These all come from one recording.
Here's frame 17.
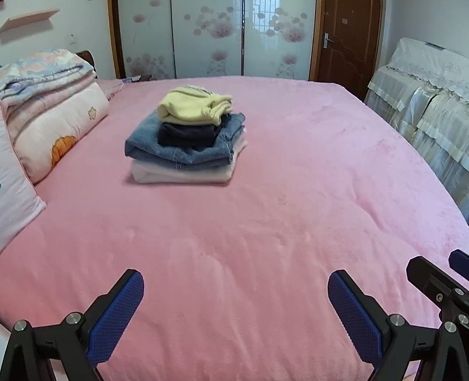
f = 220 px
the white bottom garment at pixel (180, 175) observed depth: 51.6 cm
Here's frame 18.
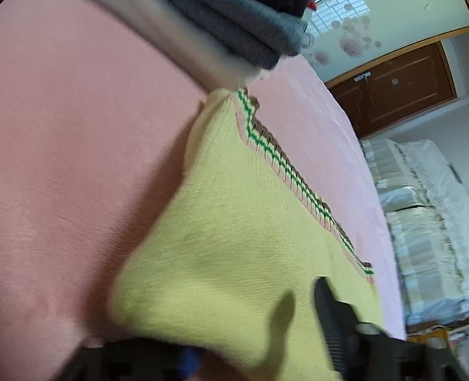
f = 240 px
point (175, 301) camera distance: 6.5 cm
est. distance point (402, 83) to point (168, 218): 303.0 cm
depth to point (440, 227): 101.9 cm
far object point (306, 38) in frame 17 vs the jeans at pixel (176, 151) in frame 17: point (306, 38) in frame 17
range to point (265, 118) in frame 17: 84.2 cm
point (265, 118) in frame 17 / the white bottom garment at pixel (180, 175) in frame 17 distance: 48.2 cm
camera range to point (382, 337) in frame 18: 5.8 cm
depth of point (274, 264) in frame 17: 36.0 cm
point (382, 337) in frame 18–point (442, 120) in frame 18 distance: 326.7 cm
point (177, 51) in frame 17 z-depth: 186.4 cm
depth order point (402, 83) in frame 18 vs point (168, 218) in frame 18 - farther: point (402, 83) in frame 18
